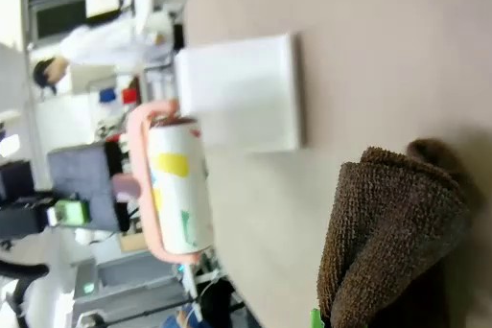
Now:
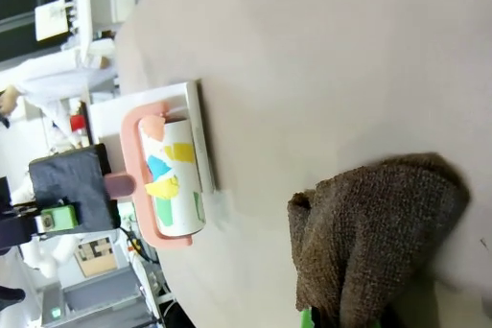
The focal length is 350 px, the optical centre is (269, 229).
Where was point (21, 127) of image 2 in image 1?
[66, 101]
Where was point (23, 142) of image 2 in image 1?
[67, 115]
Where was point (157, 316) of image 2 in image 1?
[194, 296]
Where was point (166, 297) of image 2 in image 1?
[204, 277]
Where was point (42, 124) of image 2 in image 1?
[88, 99]
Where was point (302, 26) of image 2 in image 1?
out of view
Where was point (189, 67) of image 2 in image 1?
[284, 22]
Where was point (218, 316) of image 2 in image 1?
[280, 288]
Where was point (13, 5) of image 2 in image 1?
out of view
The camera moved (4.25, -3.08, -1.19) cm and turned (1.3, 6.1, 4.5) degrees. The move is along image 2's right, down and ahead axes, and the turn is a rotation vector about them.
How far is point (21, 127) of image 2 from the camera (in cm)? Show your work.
Match in image 1: (66, 101)
Lens distortion: too large to triangulate
Depth by eye ~ 450.2 cm
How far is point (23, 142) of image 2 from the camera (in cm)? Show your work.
Match in image 1: (67, 115)
Lens distortion: too large to triangulate
Depth by eye ~ 455.5 cm
